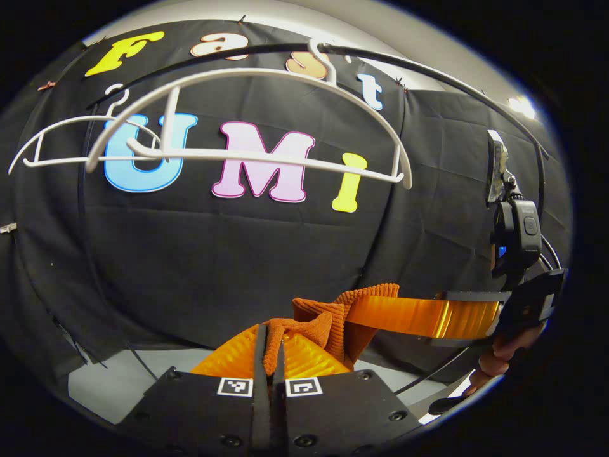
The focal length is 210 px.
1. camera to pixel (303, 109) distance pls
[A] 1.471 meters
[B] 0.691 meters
[B] 0.691 meters
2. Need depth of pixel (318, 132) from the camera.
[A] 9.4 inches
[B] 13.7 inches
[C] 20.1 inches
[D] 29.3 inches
[D] 29.3 inches
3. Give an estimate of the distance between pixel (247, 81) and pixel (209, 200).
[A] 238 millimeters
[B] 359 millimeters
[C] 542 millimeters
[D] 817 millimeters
[C] 542 millimeters
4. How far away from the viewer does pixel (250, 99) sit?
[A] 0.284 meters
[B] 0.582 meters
[B] 0.582 meters
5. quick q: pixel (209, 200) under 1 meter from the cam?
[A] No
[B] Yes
[B] Yes
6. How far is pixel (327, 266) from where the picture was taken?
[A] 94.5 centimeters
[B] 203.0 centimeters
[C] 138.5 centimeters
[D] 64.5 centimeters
[A] 94.5 centimeters
